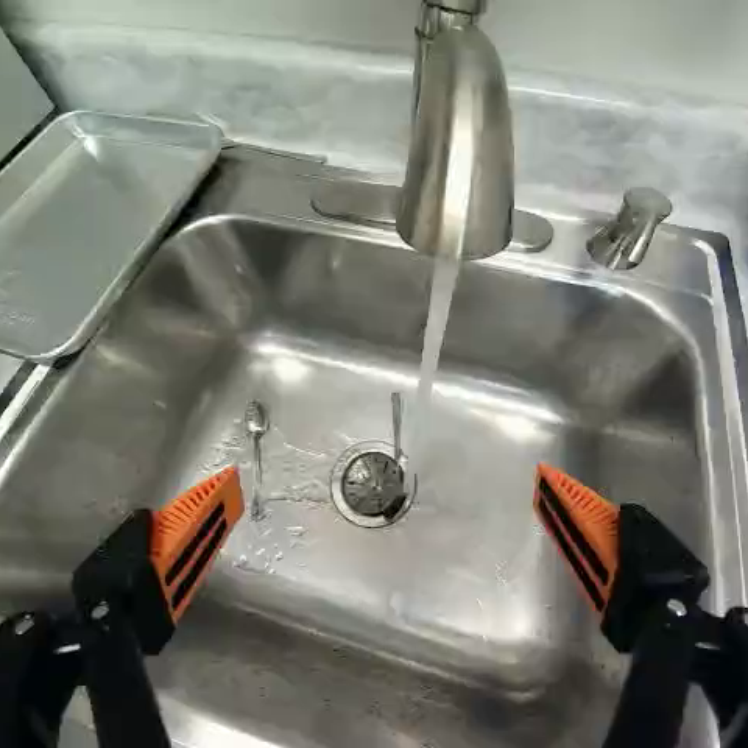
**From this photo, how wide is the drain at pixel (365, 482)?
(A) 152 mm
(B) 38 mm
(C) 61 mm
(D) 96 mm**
D

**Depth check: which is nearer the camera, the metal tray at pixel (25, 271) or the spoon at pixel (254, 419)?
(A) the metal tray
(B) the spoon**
A

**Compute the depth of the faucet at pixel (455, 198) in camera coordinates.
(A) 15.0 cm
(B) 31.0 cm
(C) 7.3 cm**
A

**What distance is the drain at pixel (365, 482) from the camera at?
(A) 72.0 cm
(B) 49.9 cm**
B

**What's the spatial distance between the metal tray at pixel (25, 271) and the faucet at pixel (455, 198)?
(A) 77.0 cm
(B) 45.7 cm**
B

